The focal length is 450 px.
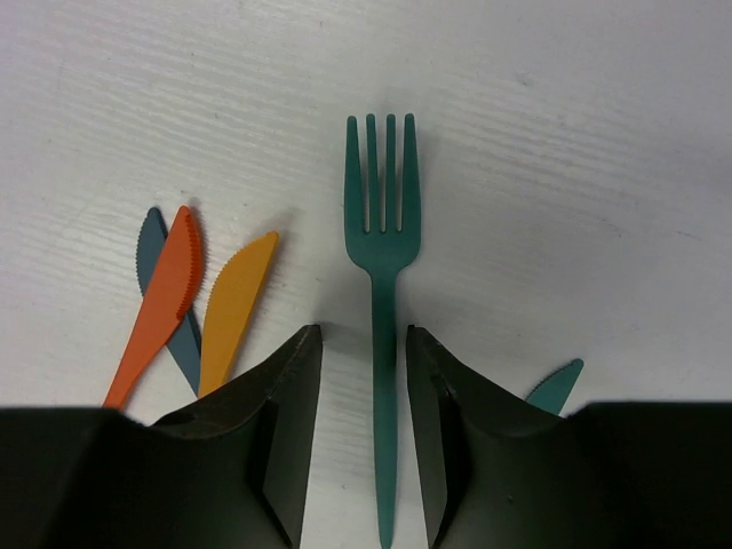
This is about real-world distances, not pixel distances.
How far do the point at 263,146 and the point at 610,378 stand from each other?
0.14 meters

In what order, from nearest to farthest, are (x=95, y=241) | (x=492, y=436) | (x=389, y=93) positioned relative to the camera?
1. (x=492, y=436)
2. (x=389, y=93)
3. (x=95, y=241)

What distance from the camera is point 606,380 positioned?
0.509ft

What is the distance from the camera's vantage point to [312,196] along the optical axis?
5.25 inches

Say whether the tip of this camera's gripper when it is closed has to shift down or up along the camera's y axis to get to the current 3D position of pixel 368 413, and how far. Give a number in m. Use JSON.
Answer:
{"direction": "down", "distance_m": 0.031}

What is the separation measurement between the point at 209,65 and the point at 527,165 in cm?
9.2

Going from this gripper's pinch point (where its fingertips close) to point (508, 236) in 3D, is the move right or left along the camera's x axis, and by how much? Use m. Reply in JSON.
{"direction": "right", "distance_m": 0.044}

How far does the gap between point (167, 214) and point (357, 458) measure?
11.2 centimetres

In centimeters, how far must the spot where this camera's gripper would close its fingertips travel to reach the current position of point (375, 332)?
0.5

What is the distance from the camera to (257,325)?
15.2cm

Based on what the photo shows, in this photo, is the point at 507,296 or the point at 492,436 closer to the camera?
the point at 492,436

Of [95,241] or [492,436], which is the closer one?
[492,436]

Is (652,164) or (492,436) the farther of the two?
(652,164)

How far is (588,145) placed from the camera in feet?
0.41

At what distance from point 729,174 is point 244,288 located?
0.14m

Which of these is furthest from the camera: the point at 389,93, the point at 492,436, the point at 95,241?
the point at 95,241

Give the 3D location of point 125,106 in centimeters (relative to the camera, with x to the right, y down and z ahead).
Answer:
(-6.7, -4.7, 12.5)

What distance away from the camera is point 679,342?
148 millimetres

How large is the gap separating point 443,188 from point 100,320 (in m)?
0.12

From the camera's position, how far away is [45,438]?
3.3 centimetres

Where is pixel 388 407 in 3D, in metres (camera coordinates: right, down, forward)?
(0.009, 0.048, 0.160)

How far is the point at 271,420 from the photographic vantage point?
0.258ft

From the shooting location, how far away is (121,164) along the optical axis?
132 millimetres

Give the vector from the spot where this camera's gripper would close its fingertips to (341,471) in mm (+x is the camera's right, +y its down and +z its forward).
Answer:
(-8, 58, 28)

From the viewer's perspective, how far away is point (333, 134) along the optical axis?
126 millimetres

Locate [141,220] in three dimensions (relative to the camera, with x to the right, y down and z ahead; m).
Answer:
(-0.068, -0.016, 0.139)

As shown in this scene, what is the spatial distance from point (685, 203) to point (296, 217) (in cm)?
11.4
